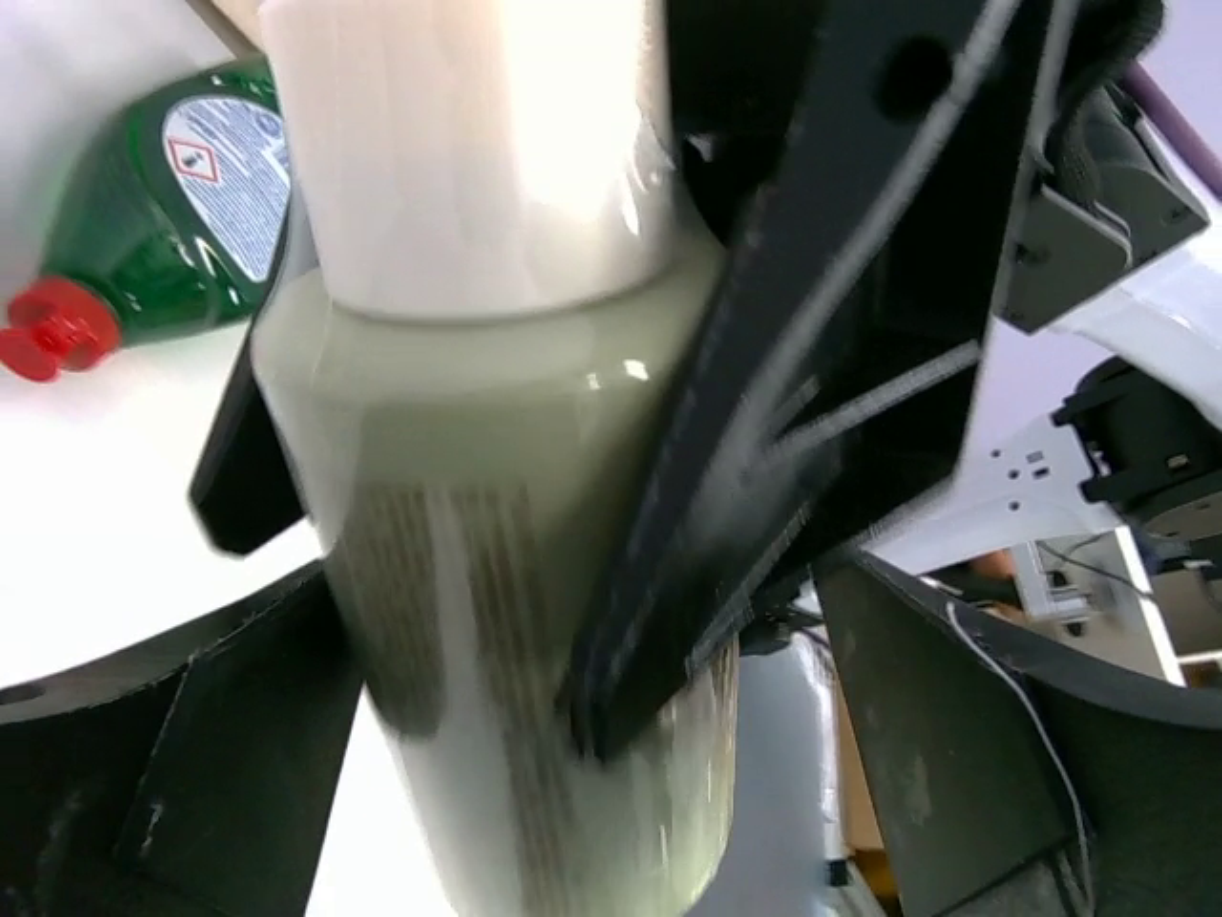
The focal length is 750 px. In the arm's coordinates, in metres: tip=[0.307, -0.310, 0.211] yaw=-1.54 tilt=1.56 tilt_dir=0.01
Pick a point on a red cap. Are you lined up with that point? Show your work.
Red cap: pixel (65, 329)
Spot straight below the gripper: (604, 562)
Offset right in the picture ≈ -0.065 m
Offset up in the picture ≈ 0.104 m
Picture right, in the arm's axes = (cos(yaw), sin(yaw)) = (cos(-1.54), sin(-1.54)) = (0.031, -1.000)
Picture up, in the arm's axes = (-sin(yaw), cos(yaw)) = (1.000, 0.031)
Move = offset right × picture right + offset up × picture up = -0.065 × (0.031, -1.000) + 0.104 × (1.000, 0.031) = (0.102, 0.068) m
New position = tip + move = (0.307, -0.310) + (0.102, 0.068) = (0.409, -0.242) m
Length of the move = √(0.102² + 0.068²) = 0.123 m
Lined up (within 0.02 m)? 0.123 ≥ 0.02, so no
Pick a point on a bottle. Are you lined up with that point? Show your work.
Bottle: pixel (163, 247)
Spot straight below the gripper: (604, 562)
Offset right in the picture ≈ -0.057 m
Offset up in the picture ≈ 0.152 m
Picture right, in the arm's axes = (cos(yaw), sin(yaw)) = (cos(-1.54), sin(-1.54)) = (0.031, -1.000)
Picture up, in the arm's axes = (-sin(yaw), cos(yaw)) = (1.000, 0.031)
Move = offset right × picture right + offset up × picture up = -0.057 × (0.031, -1.000) + 0.152 × (1.000, 0.031) = (0.150, 0.062) m
New position = tip + move = (0.307, -0.310) + (0.150, 0.062) = (0.457, -0.248) m
Length of the move = √(0.150² + 0.062²) = 0.162 m
Lined up (within 0.02 m)? 0.162 ≥ 0.02, so no
